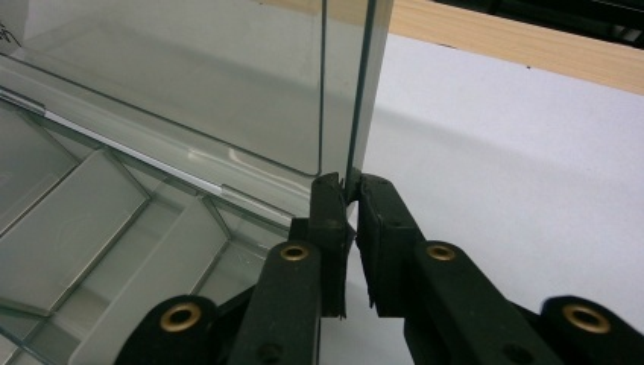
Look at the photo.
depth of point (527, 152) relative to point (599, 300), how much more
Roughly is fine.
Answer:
4 centimeters
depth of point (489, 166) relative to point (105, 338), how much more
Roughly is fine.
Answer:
8 centimeters
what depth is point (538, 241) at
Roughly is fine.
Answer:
15 centimeters
